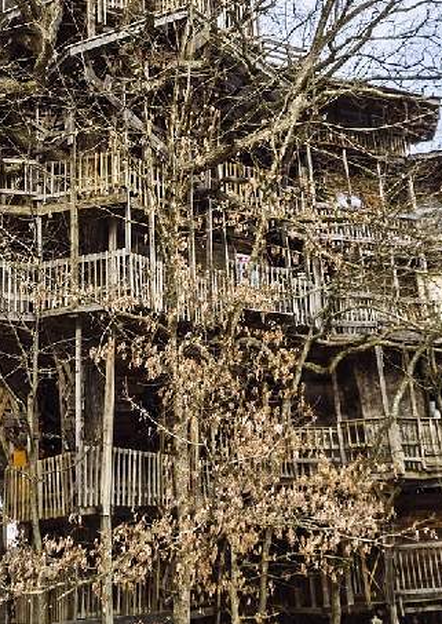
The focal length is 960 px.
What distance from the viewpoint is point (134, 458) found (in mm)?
21064

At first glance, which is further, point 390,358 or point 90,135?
point 390,358

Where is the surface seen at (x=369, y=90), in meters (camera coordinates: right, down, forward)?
(3.48, -5.18, 22.38)

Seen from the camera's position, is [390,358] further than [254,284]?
Yes

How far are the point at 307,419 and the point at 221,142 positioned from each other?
323 inches

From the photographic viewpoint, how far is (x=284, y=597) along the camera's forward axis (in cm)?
2548

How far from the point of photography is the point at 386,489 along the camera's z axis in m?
25.1

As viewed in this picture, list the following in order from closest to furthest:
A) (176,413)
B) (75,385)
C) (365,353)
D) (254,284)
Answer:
(176,413) → (254,284) → (75,385) → (365,353)

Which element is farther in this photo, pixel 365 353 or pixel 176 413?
pixel 365 353

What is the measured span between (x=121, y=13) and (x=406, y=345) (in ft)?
35.8

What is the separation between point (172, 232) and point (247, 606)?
1215cm

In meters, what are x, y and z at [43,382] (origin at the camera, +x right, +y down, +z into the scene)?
(-4.36, 1.71, 23.72)

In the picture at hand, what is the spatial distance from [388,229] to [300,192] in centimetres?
308

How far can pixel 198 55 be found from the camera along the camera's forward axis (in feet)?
69.3

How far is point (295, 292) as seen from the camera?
23505 mm

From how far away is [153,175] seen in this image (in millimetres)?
16718

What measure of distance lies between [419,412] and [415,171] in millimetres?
6691

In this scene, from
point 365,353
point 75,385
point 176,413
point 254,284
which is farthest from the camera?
point 365,353

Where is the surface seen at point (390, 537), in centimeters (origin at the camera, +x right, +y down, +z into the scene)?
(421, 560, 2532)

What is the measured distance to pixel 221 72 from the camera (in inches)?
785

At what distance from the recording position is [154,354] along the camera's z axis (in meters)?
15.8

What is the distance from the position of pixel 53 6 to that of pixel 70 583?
12.5 m

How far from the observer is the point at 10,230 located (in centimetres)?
2290
